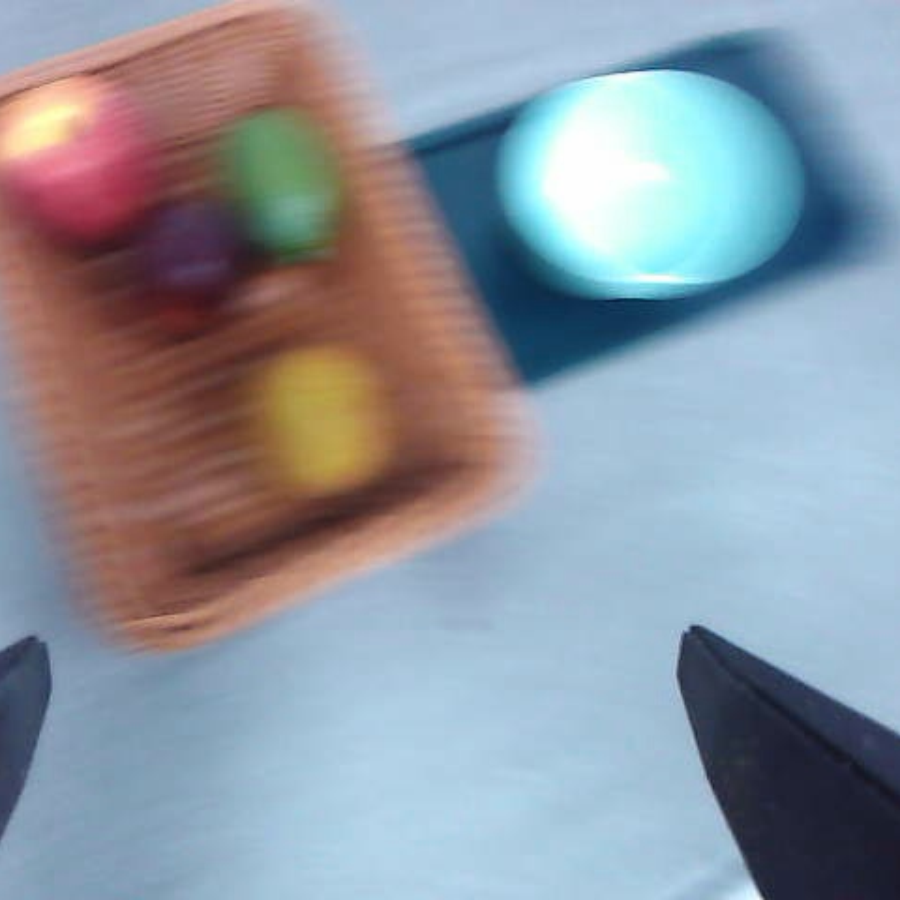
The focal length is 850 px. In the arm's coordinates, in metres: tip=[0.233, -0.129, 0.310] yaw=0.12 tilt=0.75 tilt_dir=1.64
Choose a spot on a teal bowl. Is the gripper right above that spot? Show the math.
Teal bowl: at (651, 186)
Spot straight below the gripper: (347, 758)
Gap right in the image ≈ 0.164 m
Gap up in the image ≈ 0.292 m
Image right, in the arm's axes = (cos(yaw), sin(yaw)) = (cos(0.12), sin(0.12)) = (0.993, 0.120)
Image up, in the arm's axes = (-sin(yaw), cos(yaw)) = (-0.120, 0.993)
Move = gap right * image right + gap up * image up = 0.164 * (0.993, 0.120) + 0.292 * (-0.120, 0.993) = (0.128, 0.310) m
Target = tip + move = (0.233, -0.129) + (0.128, 0.310) = (0.361, 0.181) m
Distance to move = sqrt(0.128^2 + 0.310^2) = 0.335 m
Lined up (within 0.02 m)? 0.335 >= 0.02, so no
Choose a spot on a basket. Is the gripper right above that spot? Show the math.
Basket: at (190, 552)
Spot straight below the gripper: (347, 758)
Gap right in the image ≈ -0.076 m
Gap up in the image ≈ 0.093 m
Image right, in the arm's axes = (cos(yaw), sin(yaw)) = (cos(0.12), sin(0.12)) = (0.993, 0.120)
Image up, in the arm's axes = (-sin(yaw), cos(yaw)) = (-0.120, 0.993)
Move = gap right * image right + gap up * image up = -0.076 * (0.993, 0.120) + 0.093 * (-0.120, 0.993) = (-0.087, 0.083) m
Target = tip + move = (0.233, -0.129) + (-0.087, 0.083) = (0.146, -0.046) m
Distance to move = sqrt((-0.087)^2 + 0.083^2) = 0.120 m
Lined up (within 0.02 m)? 0.120 >= 0.02, so no
